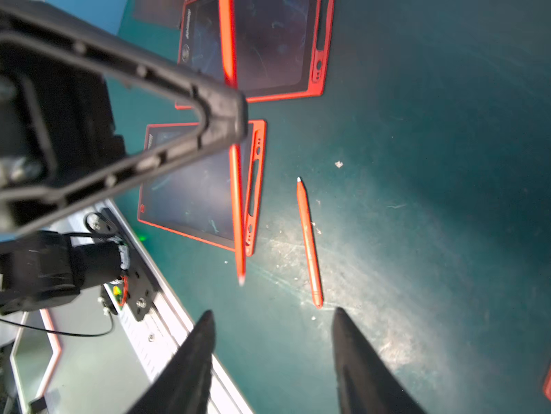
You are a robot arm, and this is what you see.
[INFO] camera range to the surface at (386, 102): 19.7 centimetres
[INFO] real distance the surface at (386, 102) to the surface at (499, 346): 18.4 centimetres
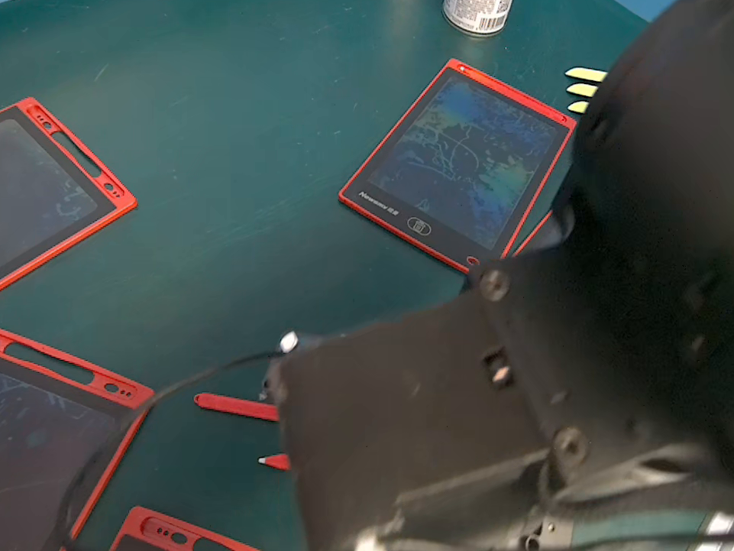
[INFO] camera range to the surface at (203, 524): 29.1 centimetres
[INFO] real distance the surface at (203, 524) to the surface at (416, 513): 23.6 centimetres
